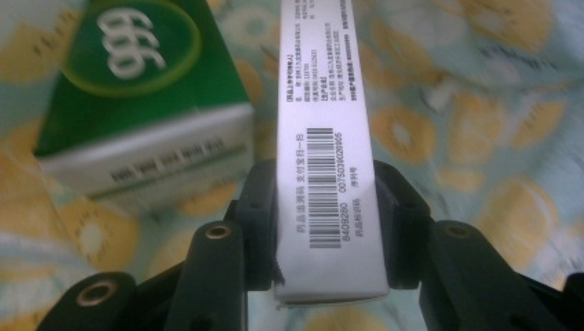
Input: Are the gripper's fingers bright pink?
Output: No, they're black.
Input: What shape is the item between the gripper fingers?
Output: It is a long, narrow rectangular box.
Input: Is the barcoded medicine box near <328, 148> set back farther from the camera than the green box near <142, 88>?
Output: no
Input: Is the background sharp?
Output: No, it's blurry.
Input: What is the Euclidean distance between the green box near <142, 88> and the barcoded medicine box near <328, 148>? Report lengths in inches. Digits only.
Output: 3.1
